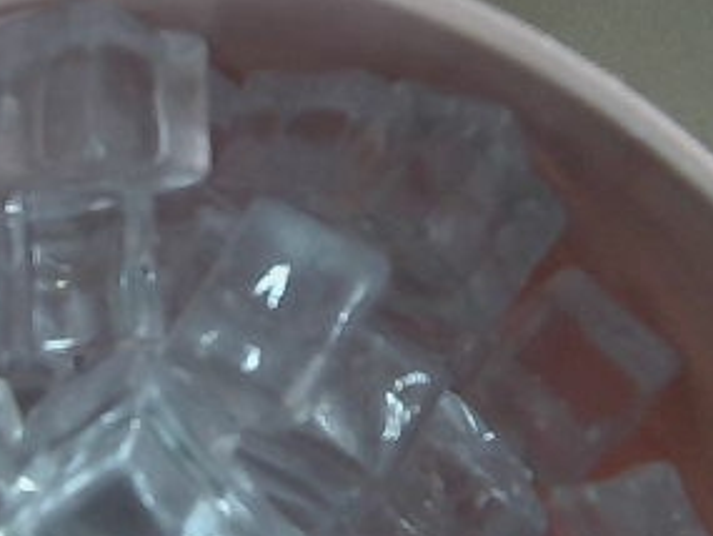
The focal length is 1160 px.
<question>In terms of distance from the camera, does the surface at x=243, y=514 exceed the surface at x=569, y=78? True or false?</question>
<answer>true</answer>
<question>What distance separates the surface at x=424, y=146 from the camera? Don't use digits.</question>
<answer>six inches</answer>
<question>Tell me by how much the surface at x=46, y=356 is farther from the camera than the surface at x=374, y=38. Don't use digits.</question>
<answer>one inch</answer>
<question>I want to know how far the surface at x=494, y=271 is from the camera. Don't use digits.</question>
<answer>six inches</answer>
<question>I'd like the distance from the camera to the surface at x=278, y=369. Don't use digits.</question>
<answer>six inches</answer>
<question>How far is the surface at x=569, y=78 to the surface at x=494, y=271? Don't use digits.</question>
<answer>two inches</answer>
